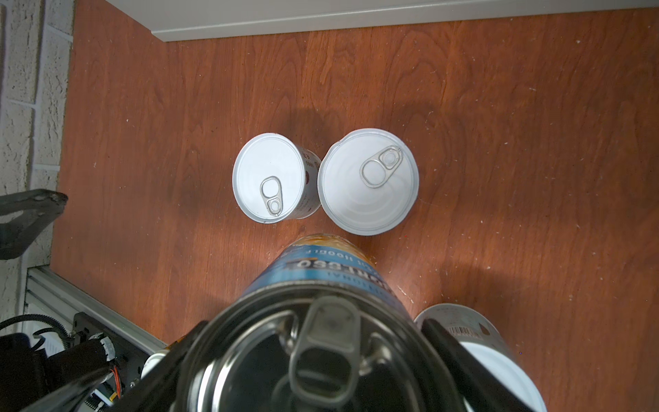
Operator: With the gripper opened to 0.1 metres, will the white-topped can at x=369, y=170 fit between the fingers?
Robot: Yes
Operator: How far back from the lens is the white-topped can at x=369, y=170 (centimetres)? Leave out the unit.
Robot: 17.4
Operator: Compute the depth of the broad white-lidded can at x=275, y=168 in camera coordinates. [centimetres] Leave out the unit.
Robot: 20.3
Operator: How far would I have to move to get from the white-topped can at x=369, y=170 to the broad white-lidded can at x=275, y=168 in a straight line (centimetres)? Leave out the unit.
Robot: 8.1
